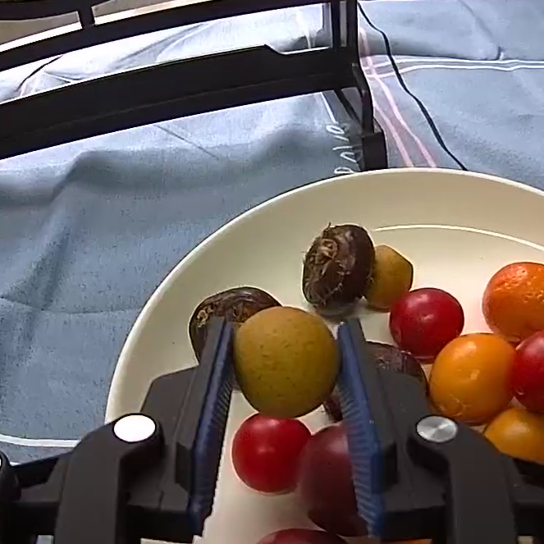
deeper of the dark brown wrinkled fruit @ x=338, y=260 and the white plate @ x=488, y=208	the white plate
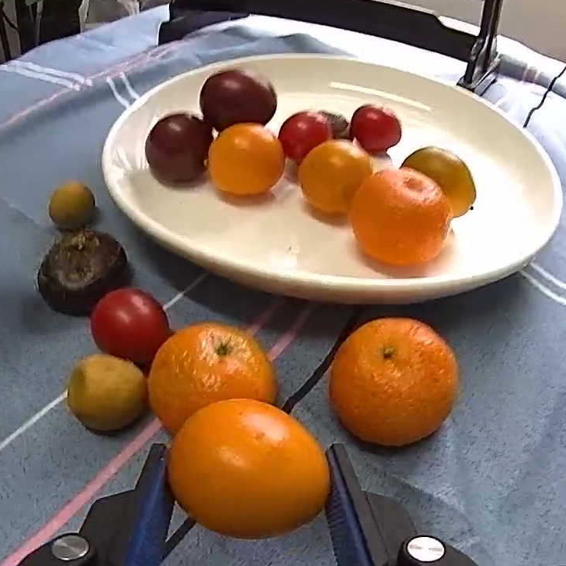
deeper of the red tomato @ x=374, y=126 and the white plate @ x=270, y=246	the red tomato
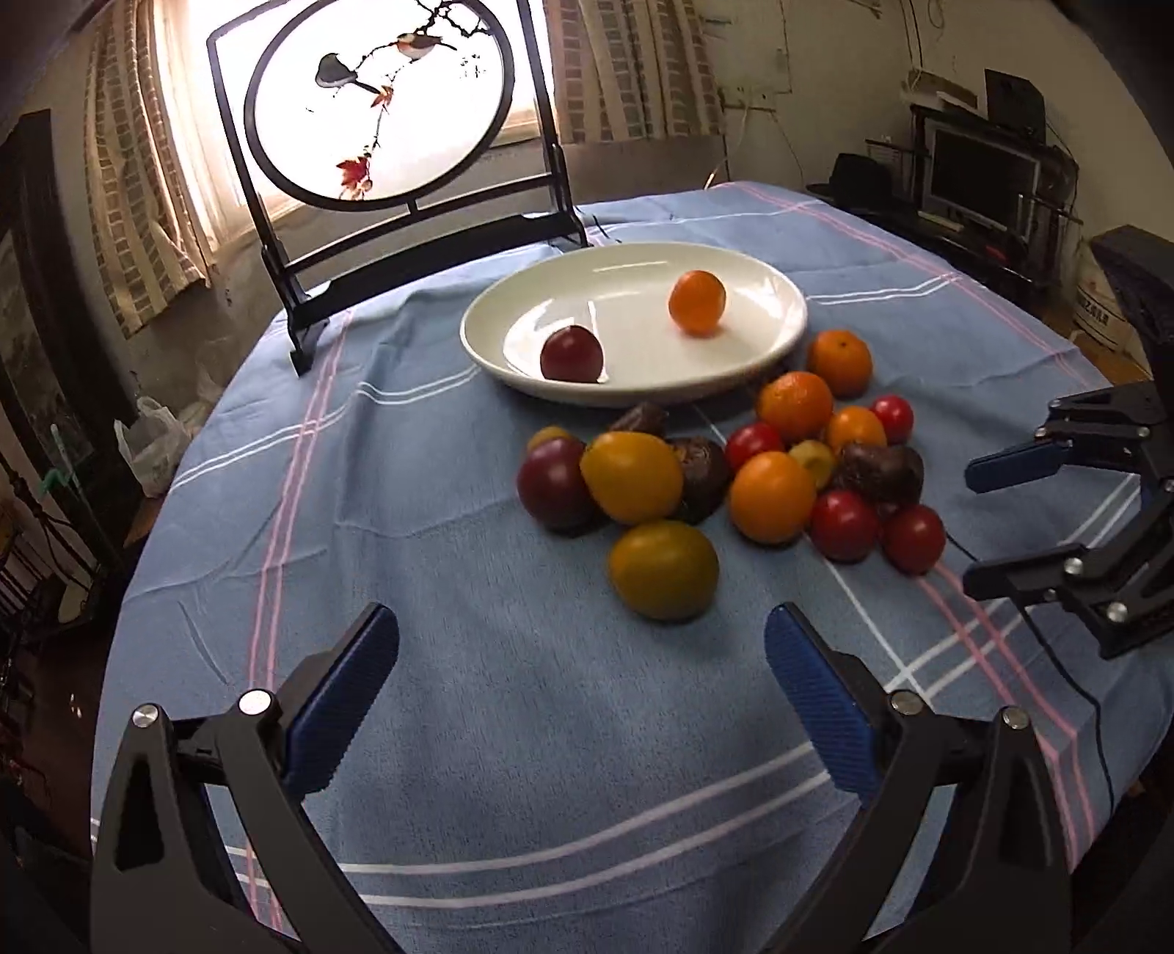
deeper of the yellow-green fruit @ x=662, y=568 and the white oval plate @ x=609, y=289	the white oval plate
